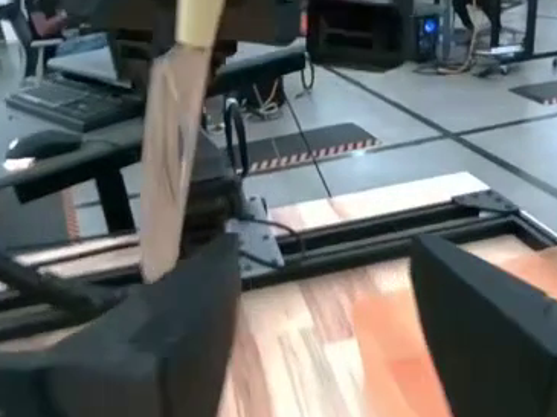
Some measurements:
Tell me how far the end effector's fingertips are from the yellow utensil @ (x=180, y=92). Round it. 7 centimetres
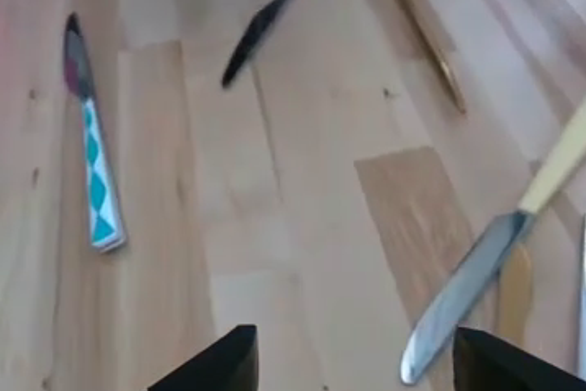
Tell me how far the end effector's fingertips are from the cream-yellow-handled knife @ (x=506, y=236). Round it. 17 centimetres
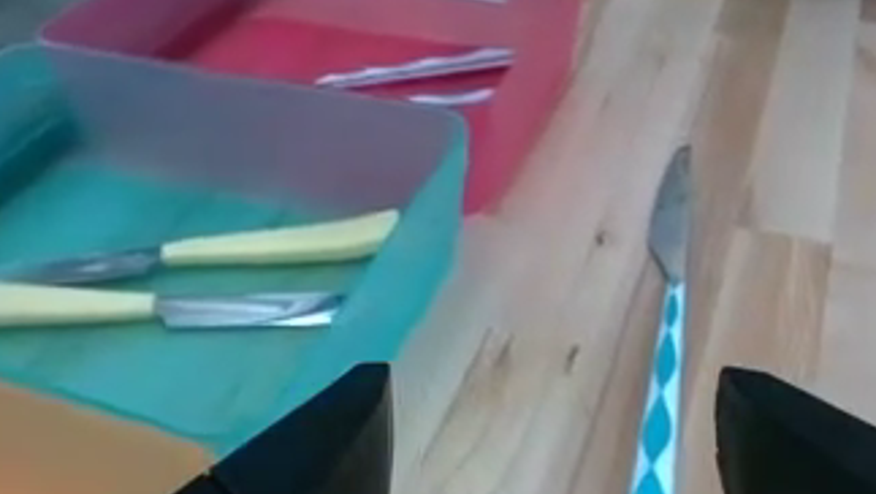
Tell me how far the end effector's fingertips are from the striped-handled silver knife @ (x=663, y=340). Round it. 25 centimetres
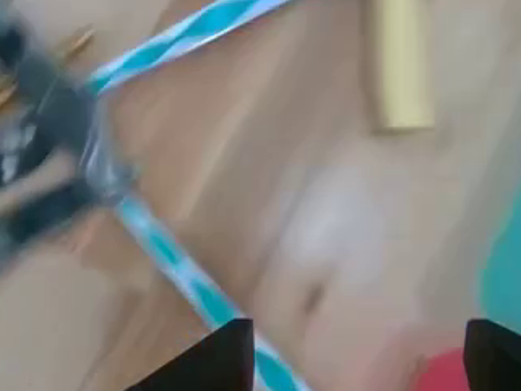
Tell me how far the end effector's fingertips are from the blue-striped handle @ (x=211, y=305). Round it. 10 centimetres
